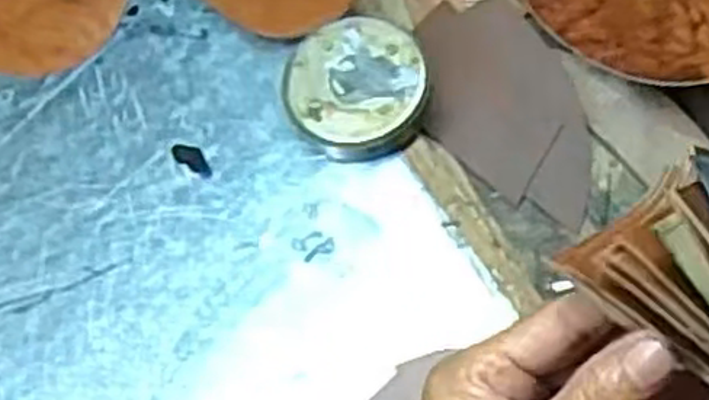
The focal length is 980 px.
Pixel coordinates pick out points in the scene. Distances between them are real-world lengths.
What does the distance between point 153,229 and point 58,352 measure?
79 millimetres

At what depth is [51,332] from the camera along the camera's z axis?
1.683 ft

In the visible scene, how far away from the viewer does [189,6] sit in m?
0.581

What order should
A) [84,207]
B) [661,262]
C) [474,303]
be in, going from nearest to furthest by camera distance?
[661,262], [474,303], [84,207]

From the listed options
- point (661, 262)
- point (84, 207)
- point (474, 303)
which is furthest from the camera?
point (84, 207)

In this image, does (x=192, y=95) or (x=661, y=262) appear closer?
(x=661, y=262)

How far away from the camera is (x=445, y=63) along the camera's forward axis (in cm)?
56.9

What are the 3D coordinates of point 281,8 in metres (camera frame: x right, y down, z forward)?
(-0.042, -0.110, 0.563)

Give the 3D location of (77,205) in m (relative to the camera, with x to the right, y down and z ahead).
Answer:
(-0.151, 0.003, 0.539)

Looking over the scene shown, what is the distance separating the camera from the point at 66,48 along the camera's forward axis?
57.6 centimetres

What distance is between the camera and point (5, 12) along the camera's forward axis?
1.911 ft

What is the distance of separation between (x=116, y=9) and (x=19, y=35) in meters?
0.059

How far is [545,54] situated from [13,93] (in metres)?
0.307

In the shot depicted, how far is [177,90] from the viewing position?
55.9 centimetres

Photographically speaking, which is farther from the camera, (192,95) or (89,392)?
(192,95)

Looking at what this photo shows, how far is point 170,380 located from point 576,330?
9.40 inches

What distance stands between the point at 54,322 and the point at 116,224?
0.196 feet

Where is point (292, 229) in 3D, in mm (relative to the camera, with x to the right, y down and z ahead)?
(-32, 15, 517)

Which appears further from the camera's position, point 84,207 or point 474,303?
point 84,207

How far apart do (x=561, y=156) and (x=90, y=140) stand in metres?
0.263

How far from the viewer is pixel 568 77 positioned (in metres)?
0.547

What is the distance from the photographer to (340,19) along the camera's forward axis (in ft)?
1.765

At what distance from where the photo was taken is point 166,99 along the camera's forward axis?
21.96 inches
